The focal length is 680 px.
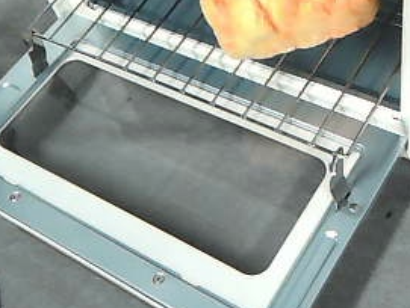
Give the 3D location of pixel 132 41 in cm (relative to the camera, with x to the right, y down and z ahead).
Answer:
(-5.6, -8.7, 52.2)

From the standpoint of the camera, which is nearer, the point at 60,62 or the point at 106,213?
the point at 106,213

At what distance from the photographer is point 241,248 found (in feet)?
1.460

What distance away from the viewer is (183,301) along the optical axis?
0.386 metres

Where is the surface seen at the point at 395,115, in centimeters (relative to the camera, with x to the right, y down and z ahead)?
(11.2, -2.3, 39.9)

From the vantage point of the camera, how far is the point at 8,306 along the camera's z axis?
1.501 feet

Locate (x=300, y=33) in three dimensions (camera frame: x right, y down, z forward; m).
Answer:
(0.058, -0.073, 0.412)

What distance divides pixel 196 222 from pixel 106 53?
15.9 centimetres

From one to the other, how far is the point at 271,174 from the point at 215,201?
0.043 m

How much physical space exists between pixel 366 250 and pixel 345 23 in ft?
0.462

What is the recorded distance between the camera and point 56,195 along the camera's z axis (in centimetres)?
45.2

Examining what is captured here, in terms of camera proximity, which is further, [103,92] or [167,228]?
[103,92]

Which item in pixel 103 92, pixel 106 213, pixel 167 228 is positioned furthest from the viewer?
pixel 103 92

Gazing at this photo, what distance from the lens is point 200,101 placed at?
476 millimetres

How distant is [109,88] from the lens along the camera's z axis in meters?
0.549

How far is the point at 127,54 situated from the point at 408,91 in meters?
0.231

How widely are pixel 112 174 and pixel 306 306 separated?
19.3 centimetres

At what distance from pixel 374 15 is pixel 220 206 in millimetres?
161

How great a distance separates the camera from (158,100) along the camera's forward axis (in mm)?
531

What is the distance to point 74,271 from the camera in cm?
46.2

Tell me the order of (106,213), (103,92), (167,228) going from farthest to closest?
(103,92)
(167,228)
(106,213)

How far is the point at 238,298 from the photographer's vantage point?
0.381 m

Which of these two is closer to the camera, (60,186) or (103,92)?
(60,186)
